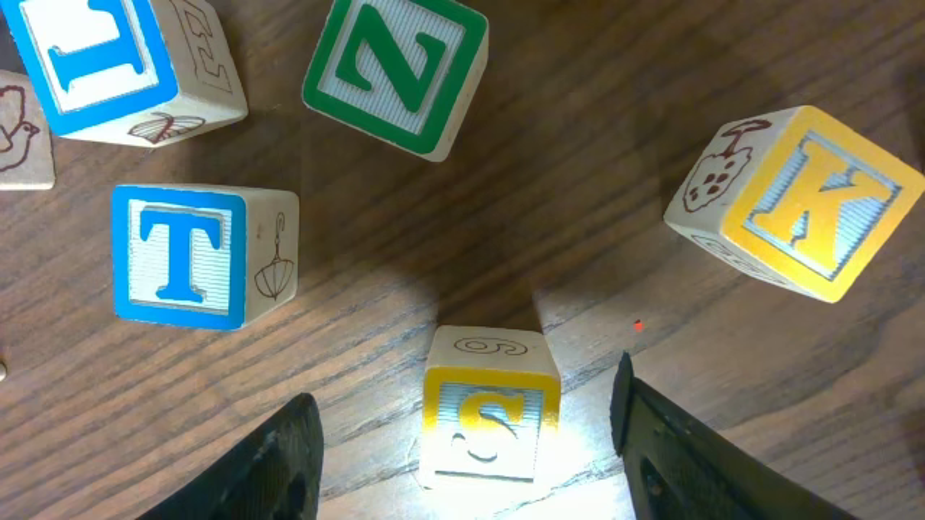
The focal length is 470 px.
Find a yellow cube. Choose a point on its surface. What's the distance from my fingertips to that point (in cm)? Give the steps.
Where the fingertips would meet: at (456, 430), depth ≈ 9.5 cm
Yellow cube: at (493, 383), depth ≈ 10.0 cm
Forward = object depth - fingertip depth = 10.0 - 9.5 = 0.5 cm
Right of the fingertips ≈ 0.8 cm
Down from the fingertips ≈ -0.8 cm
Total distance = √(forward² + right² + down²) = √(0.5² + 0.8² + (-0.8)²) = 1.2 cm
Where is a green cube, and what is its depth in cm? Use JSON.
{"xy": [399, 59], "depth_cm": 9.1}
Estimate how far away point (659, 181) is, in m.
0.122
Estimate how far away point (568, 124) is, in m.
0.121
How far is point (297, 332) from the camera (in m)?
0.132
